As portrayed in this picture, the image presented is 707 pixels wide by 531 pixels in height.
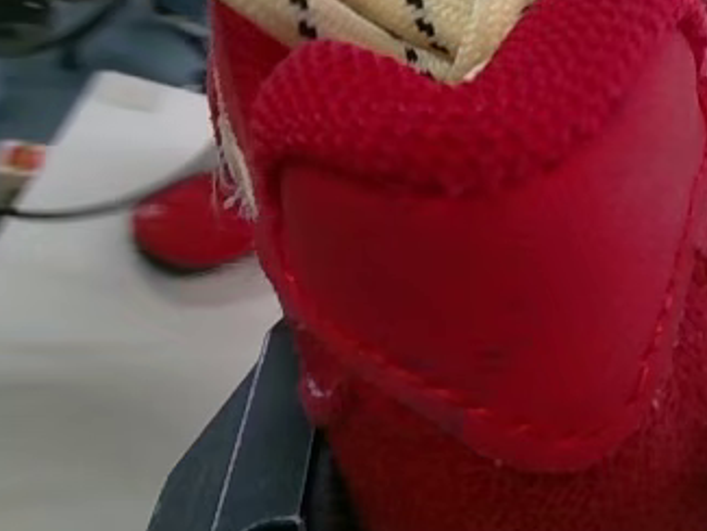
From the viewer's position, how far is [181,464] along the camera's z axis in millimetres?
73

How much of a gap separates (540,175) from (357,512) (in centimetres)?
3.5

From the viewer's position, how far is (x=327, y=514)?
0.068m

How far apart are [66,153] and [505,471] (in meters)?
0.644

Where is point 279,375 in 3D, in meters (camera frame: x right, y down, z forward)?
(-0.007, 0.010, 0.080)

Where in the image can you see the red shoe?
(494, 196)

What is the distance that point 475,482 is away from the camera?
65mm

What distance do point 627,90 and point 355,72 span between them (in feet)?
0.060

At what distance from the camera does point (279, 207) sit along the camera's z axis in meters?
0.062

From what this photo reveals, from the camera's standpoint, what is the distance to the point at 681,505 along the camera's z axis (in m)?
0.070

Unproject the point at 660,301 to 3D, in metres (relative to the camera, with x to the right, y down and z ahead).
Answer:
(0.022, 0.003, 0.060)

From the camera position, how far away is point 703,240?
0.065 metres

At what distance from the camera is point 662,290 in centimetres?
6.0

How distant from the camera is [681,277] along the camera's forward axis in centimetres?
6.2

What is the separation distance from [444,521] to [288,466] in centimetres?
1.3
